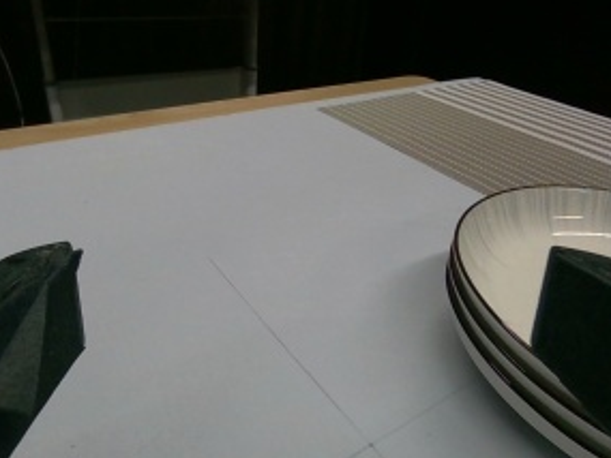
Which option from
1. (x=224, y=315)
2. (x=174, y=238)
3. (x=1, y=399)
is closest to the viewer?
(x=1, y=399)

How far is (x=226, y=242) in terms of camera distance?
0.919 feet

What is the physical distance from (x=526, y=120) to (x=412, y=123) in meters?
0.13

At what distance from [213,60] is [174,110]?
1.32 meters

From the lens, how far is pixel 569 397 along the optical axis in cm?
15.4

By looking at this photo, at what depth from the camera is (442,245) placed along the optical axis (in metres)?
0.30

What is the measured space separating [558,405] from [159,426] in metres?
0.14

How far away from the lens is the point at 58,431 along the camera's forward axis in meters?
0.16

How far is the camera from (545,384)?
15.8 cm

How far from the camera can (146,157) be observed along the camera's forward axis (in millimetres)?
369

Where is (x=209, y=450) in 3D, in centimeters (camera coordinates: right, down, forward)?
(-3.6, 8.1, 16.6)

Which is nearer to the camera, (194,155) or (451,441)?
(451,441)

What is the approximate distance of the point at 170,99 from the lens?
166.8 cm

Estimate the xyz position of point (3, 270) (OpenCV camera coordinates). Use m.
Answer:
(-0.048, 0.007, 0.069)

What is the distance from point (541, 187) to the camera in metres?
0.28

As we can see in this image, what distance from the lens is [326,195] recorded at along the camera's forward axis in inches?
13.44

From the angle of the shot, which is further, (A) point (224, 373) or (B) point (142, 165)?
(B) point (142, 165)

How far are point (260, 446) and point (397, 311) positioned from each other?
0.342ft

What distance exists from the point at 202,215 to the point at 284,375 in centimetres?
14.0

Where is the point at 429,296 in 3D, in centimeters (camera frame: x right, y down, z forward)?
(6.6, 3.6, 25.7)

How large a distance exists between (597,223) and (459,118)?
25.8 centimetres

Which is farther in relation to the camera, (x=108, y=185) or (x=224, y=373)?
(x=108, y=185)

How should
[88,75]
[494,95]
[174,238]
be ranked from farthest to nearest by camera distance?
1. [88,75]
2. [494,95]
3. [174,238]
